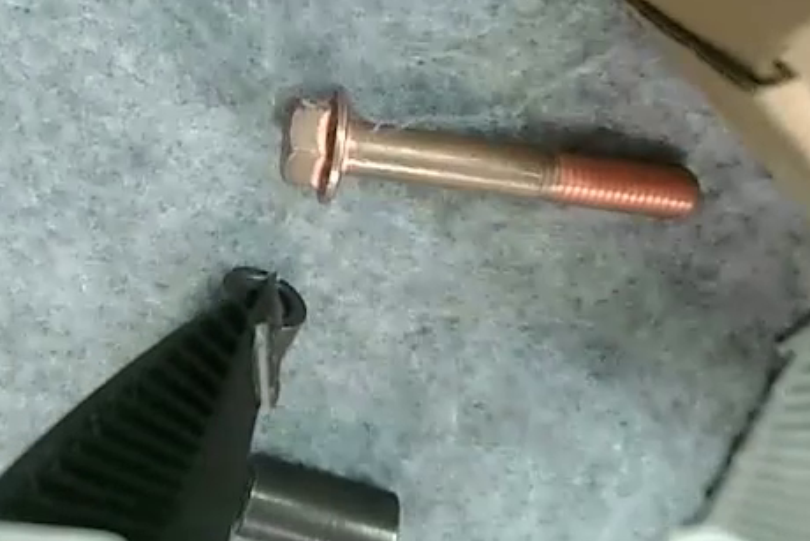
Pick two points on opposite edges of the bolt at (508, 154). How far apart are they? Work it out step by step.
Real size ≈ 7.1 cm
Opposite edges: (283, 144), (664, 162)
Size in pixels = √((664 - 283)² + (162 - 144)²) = 381 px
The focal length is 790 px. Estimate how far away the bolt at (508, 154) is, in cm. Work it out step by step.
Distance from the camera = focal length × real size / size in pixels = 790 × 7.1 / 381 = 14.7 cm
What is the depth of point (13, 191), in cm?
15.6
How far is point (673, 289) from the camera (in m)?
0.16
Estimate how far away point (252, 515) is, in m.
0.17
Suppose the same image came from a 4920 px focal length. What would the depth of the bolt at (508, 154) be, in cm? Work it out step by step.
Distance from the camera = focal length × real size / size in pixels = 4920 × 7.1 / 381 = 91.7 cm
